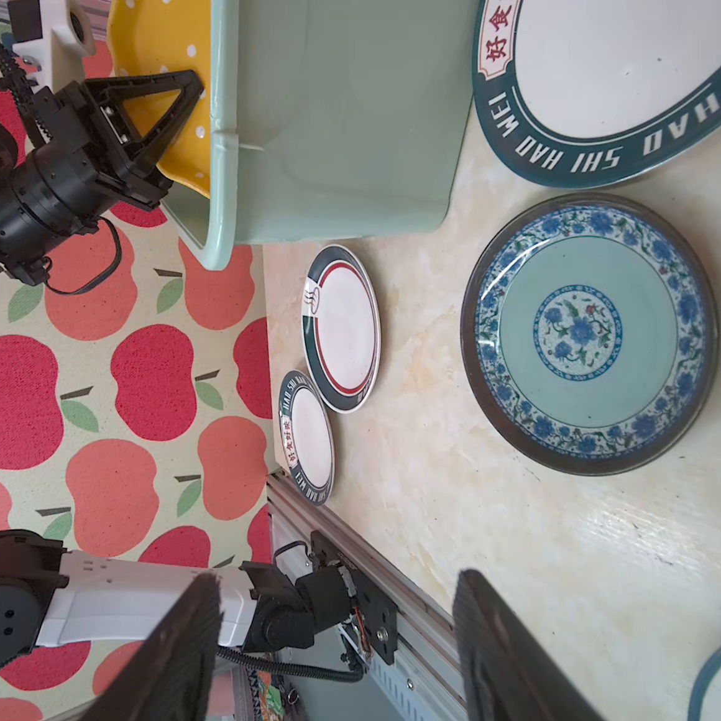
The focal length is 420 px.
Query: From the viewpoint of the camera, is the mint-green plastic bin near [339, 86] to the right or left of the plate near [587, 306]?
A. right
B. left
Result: B
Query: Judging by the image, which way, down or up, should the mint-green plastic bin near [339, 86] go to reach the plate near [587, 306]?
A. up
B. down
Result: B
